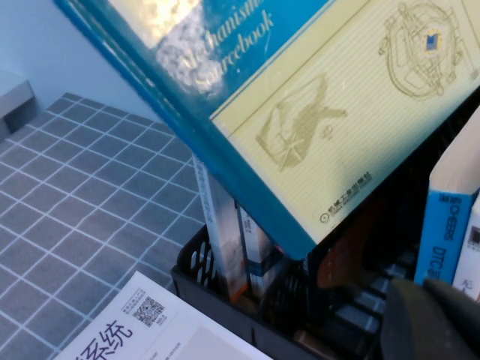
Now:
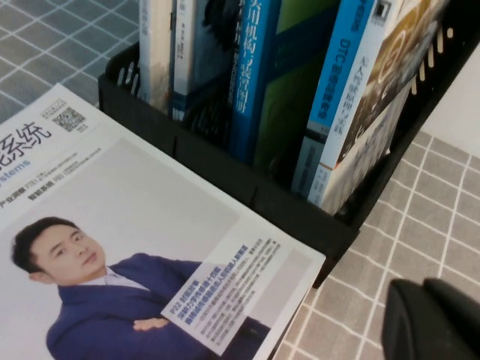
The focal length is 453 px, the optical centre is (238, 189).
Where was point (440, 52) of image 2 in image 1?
out of view
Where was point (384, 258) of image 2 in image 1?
out of view
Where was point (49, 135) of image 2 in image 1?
[130, 334]
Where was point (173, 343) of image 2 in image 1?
out of view
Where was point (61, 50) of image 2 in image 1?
[143, 216]
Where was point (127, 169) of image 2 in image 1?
out of view
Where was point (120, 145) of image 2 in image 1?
[199, 335]
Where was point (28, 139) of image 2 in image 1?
[110, 343]
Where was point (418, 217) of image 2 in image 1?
out of view
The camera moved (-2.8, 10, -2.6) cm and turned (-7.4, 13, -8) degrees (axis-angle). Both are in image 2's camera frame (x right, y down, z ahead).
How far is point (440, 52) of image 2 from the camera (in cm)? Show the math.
Match in image 1: out of view, so can't triangulate
Estimated depth ≈ 47.3 cm
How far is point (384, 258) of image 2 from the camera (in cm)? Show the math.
Match in image 1: out of view, so can't triangulate
Estimated depth ≈ 44.4 cm
